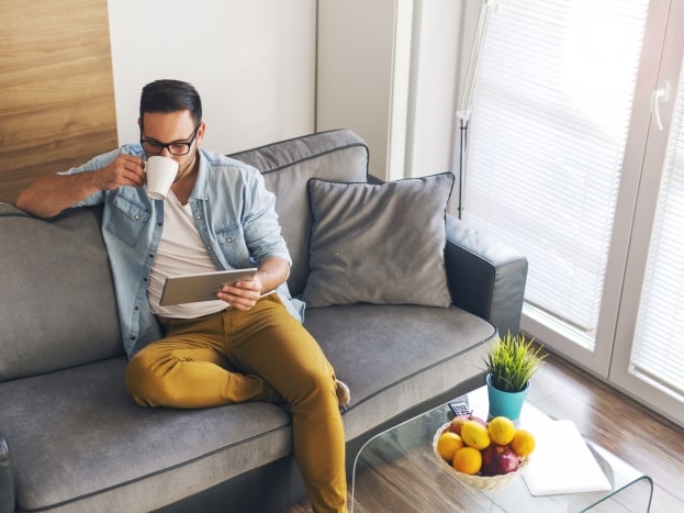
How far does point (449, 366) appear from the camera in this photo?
8.61ft

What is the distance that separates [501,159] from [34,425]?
2019mm

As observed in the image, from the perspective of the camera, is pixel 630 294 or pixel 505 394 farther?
pixel 630 294

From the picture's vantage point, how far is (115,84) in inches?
123

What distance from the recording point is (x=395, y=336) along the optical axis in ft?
8.71

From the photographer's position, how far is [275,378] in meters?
2.34

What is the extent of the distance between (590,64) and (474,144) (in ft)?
2.17

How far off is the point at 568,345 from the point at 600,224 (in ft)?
1.65

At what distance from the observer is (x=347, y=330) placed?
2682mm

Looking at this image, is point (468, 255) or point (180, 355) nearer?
point (180, 355)

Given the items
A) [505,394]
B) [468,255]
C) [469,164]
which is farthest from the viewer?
[469,164]

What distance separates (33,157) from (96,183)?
722 millimetres

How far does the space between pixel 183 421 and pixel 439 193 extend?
45.2 inches

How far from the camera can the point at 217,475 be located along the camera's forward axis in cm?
220

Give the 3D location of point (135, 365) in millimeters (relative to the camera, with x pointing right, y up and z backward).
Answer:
(-529, -279, -2289)

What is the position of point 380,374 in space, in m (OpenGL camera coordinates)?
(0.11, -0.33, -2.49)

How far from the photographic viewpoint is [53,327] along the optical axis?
2423 mm

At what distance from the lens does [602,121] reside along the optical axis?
9.87 feet

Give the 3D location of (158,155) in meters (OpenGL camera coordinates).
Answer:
(-0.49, 0.27, -2.40)

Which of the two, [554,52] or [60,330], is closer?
[60,330]

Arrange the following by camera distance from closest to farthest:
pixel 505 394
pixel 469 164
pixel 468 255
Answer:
pixel 505 394
pixel 468 255
pixel 469 164

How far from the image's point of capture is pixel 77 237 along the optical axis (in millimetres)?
2481

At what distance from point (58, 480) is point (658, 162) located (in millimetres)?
2013
